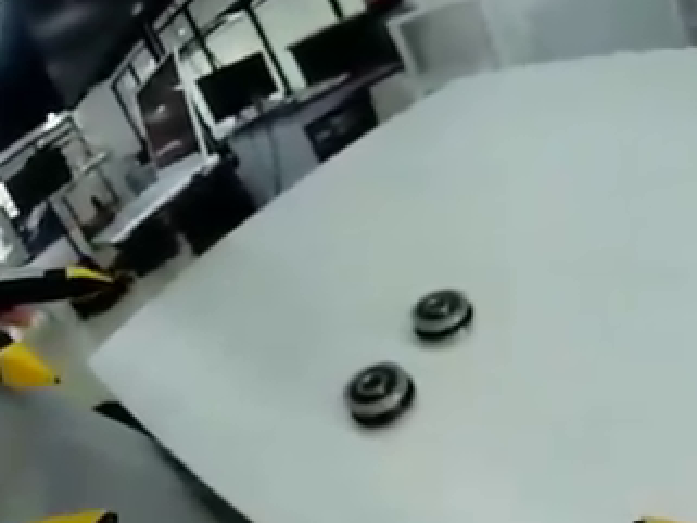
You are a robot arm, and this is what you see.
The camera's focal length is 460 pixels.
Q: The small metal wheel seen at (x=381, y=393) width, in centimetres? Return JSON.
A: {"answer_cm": 4.2}
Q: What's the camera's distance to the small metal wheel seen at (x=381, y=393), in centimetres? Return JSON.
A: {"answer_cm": 26.9}
